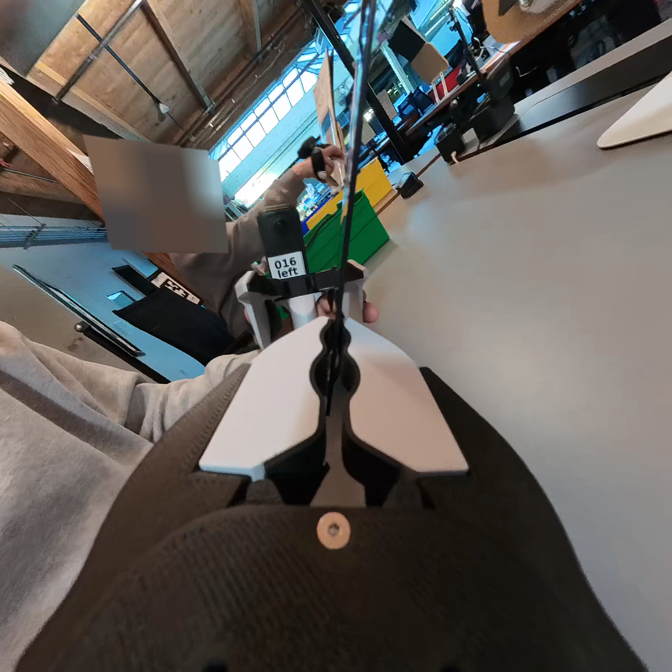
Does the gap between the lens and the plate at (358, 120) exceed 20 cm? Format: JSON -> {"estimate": false}
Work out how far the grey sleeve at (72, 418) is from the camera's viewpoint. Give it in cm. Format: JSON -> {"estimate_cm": 32.0}
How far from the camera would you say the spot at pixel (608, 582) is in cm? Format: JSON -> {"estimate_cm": 9.3}
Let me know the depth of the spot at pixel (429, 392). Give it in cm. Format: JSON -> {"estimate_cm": 8.7}
